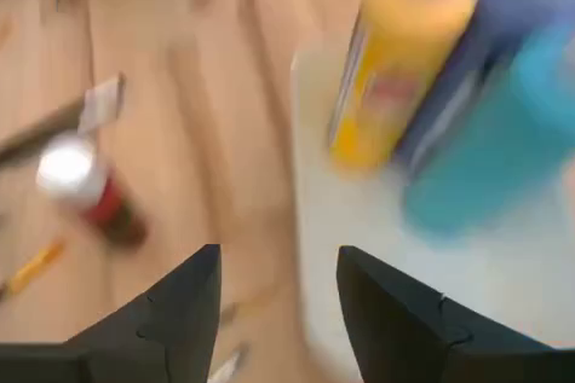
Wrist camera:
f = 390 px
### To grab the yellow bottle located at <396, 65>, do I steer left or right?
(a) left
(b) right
b

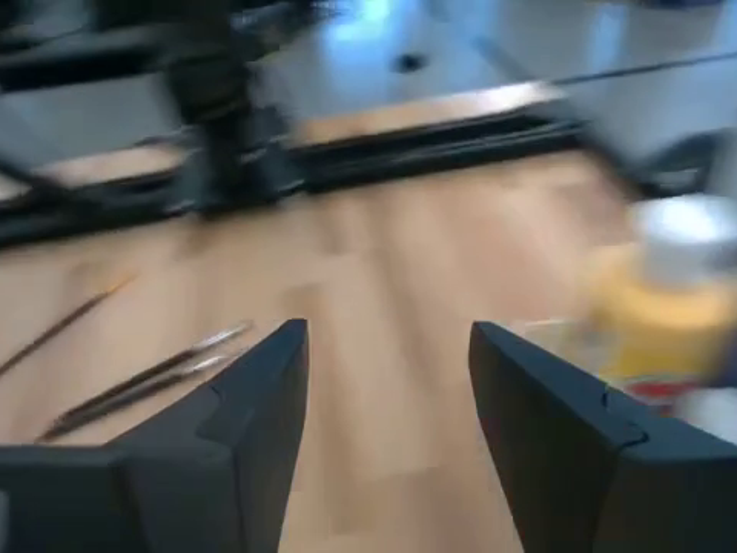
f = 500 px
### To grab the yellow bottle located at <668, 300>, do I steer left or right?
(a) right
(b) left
a

